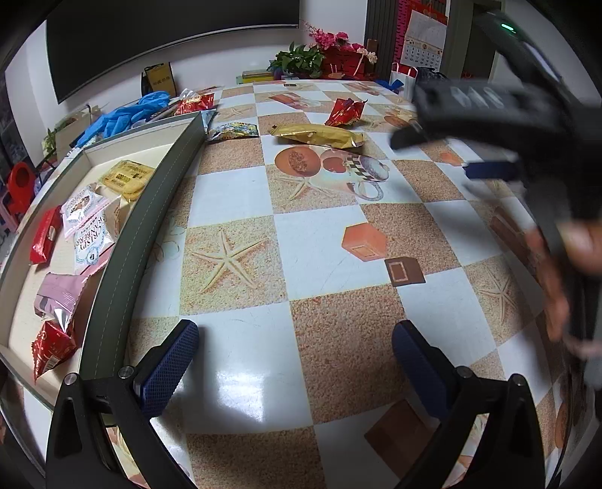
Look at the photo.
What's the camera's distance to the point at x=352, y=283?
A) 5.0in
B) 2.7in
A)
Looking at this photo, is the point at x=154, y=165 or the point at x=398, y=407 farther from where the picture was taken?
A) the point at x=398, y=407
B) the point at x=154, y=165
B)
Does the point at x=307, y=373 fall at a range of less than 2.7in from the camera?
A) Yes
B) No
B)
